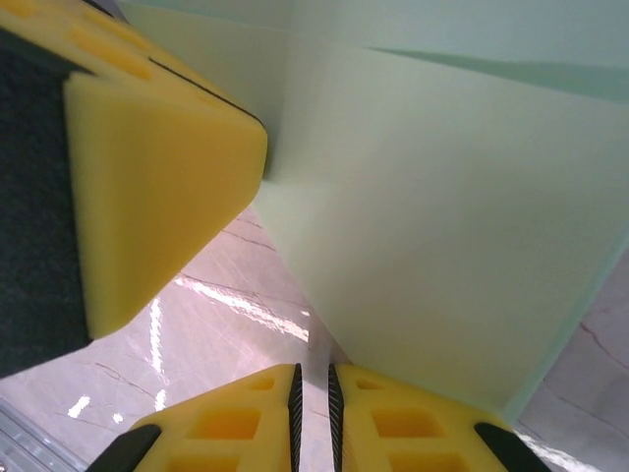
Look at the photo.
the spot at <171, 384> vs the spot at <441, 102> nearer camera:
spot at <441, 102>
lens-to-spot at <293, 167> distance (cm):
7.4
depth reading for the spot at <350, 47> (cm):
6.1
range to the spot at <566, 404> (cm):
6.8
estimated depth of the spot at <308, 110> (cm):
6.8
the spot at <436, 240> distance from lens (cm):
6.7
